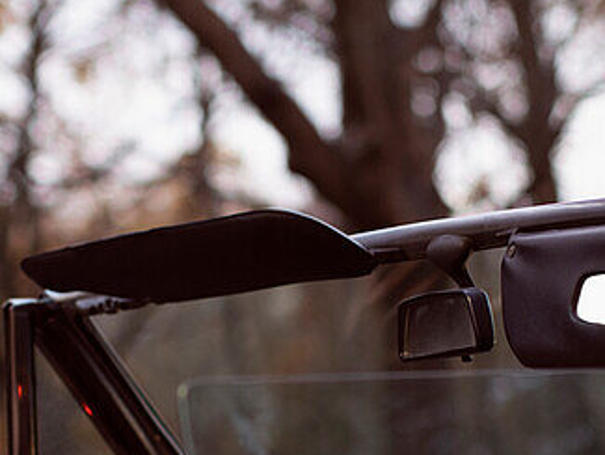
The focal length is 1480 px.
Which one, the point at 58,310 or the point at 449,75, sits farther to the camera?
the point at 449,75

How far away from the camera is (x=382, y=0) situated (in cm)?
1060

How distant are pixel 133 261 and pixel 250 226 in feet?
1.26

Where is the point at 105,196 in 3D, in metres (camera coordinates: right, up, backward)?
(-2.04, 0.32, -15.28)

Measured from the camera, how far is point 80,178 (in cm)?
1485

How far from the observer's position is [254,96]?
9.38m

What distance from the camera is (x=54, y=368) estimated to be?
3386mm

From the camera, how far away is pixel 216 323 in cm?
380

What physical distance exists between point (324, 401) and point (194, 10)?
639 centimetres

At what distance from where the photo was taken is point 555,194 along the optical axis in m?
12.6

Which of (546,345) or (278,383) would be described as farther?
(278,383)

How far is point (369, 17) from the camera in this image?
34.2 ft

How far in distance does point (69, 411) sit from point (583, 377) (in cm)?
135

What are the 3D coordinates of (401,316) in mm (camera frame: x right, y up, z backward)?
(191, -173, -2891)

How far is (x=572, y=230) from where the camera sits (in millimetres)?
2457

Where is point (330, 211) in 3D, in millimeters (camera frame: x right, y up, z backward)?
(222, 124, -12069)

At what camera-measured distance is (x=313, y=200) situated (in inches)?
594

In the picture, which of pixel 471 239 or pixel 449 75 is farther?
pixel 449 75

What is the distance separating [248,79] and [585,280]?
23.2 ft

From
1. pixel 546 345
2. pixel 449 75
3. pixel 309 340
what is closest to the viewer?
pixel 546 345

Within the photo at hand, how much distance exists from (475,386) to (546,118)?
29.8ft

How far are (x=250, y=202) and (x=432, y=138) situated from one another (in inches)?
176

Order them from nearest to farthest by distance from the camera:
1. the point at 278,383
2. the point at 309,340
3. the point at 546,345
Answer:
the point at 546,345, the point at 278,383, the point at 309,340
